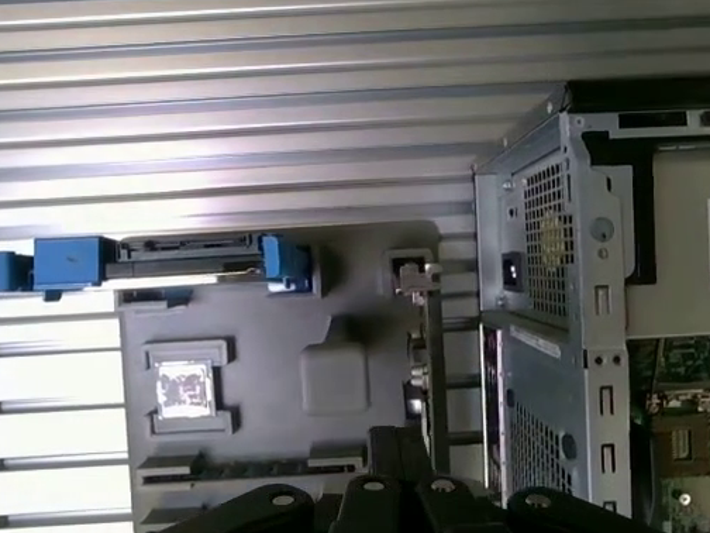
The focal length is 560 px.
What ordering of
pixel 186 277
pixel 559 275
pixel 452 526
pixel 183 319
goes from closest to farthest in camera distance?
1. pixel 452 526
2. pixel 186 277
3. pixel 559 275
4. pixel 183 319

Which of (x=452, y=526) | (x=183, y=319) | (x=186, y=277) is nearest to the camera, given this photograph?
(x=452, y=526)

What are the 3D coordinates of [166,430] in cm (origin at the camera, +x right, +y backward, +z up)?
(-12.3, -36.2, -10.8)

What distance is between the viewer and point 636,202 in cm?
21.0

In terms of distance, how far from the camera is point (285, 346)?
14.56 inches

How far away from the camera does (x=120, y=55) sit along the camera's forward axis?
37.8cm

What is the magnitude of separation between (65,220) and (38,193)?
0.085 feet

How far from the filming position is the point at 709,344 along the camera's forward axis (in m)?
0.366

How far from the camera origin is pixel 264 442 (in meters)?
0.370

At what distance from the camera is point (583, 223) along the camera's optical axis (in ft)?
0.683

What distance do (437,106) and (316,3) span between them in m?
0.108

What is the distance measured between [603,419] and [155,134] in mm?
322

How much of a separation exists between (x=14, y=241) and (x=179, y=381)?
0.497ft

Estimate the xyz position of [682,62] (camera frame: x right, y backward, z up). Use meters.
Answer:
(0.224, -0.378, 0.140)

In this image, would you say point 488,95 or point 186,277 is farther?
point 488,95

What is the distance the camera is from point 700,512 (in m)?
0.369

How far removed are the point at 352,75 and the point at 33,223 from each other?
0.788 feet

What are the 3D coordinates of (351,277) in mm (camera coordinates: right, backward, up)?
(-2, -371, -7)

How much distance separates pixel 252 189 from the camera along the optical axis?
1.242 feet

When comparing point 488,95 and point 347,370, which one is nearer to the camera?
point 347,370

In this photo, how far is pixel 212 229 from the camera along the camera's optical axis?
37.8 cm

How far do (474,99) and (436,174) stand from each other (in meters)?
0.057

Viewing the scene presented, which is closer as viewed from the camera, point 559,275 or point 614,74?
point 559,275
